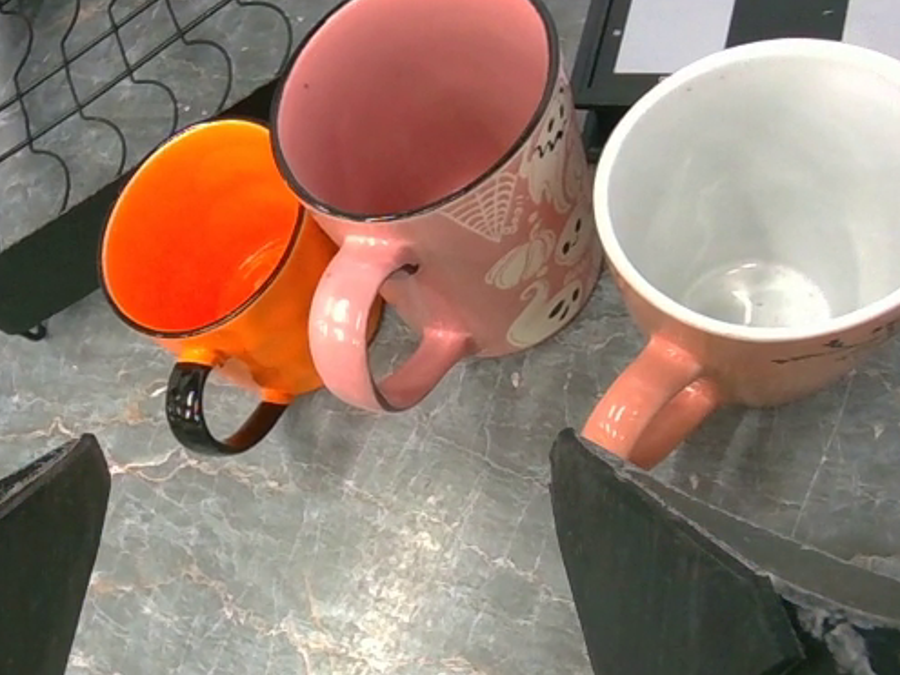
> Which side of the image, right or left, is nearer to the cream mug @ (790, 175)?
a. right
b. left
a.
> Would a rightward sideways sweep of the gripper, in the camera's view, be the direction that could clip the cream mug?
a. yes
b. no
a.
